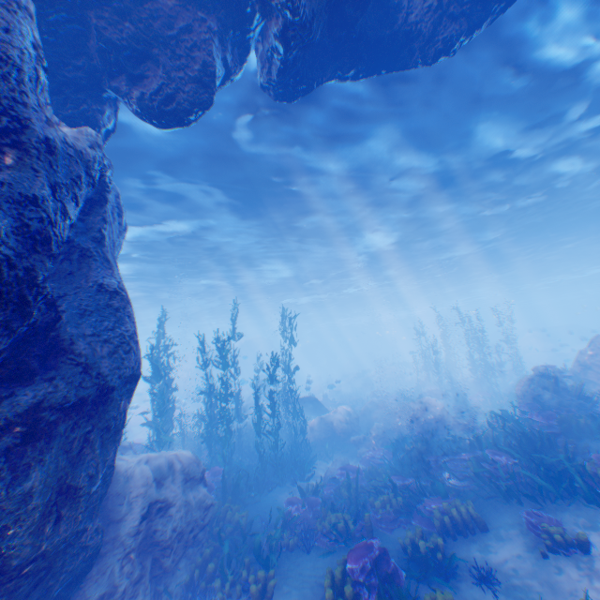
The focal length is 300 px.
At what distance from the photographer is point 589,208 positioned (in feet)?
63.9

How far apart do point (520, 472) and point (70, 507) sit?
10797 mm

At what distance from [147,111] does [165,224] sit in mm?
10913

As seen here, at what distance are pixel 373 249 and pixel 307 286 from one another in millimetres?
10662

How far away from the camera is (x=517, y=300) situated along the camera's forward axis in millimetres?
62000

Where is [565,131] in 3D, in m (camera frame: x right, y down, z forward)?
(10.50, -6.65, 11.85)

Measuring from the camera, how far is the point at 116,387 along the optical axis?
5.27 m

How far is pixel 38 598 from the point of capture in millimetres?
4406

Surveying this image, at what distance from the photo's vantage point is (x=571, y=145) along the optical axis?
41.9 ft

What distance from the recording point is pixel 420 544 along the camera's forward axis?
7062mm

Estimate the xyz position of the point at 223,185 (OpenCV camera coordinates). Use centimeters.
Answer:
(-331, -498, 1302)

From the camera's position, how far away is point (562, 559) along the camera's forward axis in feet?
20.2

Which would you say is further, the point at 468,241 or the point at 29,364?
the point at 468,241

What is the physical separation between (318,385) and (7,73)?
3537 cm

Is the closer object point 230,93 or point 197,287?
point 230,93

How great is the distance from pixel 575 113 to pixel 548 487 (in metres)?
12.6

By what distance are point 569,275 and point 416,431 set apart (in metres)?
41.1

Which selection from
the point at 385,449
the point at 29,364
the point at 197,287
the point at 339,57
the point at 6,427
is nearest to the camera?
the point at 6,427

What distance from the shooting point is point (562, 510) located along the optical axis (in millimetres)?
7125

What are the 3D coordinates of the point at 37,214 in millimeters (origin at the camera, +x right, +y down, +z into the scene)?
(-3211, -1051, 3676)

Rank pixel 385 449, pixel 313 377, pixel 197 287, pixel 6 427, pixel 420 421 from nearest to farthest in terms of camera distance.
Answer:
pixel 6 427 < pixel 385 449 < pixel 420 421 < pixel 197 287 < pixel 313 377

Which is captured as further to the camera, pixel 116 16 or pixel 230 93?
pixel 230 93

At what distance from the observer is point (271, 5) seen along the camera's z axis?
479 centimetres
